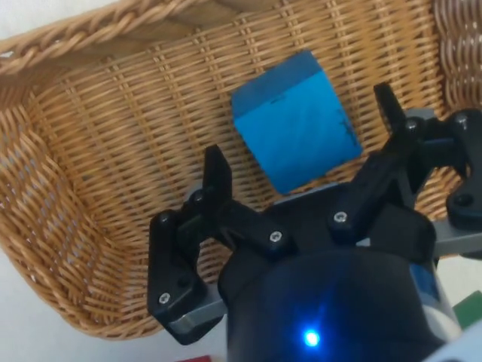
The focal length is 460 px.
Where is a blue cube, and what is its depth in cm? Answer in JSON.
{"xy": [295, 131], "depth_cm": 22.3}
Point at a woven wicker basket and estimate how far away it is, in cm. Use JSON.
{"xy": [98, 142], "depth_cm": 28.1}
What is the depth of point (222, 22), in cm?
24.9
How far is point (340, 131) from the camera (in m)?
0.223
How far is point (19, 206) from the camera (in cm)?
26.3
